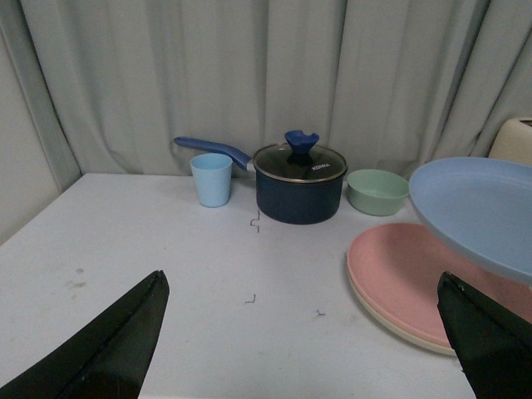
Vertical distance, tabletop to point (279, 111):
6.1 inches
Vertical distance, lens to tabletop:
13.0 inches
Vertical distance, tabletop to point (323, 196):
2.1 inches
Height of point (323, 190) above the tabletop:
2.6 inches
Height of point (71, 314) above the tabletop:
0.0 inches
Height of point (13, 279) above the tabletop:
0.0 inches
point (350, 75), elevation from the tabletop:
8.8 inches
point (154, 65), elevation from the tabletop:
9.3 inches
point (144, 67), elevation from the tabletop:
9.2 inches
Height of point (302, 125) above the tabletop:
5.0 inches
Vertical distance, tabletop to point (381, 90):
7.8 inches
